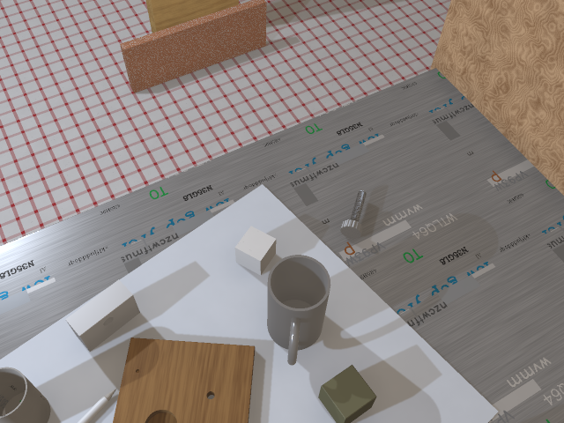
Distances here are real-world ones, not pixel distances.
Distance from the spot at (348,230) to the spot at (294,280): 12.7 centimetres
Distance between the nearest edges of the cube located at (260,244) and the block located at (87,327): 13.6 centimetres
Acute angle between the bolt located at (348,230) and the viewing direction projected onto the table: 15 degrees
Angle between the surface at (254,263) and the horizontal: 89 degrees
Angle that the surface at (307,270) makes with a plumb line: 0 degrees
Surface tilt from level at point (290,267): 90 degrees
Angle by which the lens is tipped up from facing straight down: 34 degrees
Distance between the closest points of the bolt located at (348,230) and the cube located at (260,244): 9.1 centimetres
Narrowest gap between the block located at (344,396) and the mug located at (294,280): 3.7 centimetres
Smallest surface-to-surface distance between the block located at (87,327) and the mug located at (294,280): 15.8 centimetres
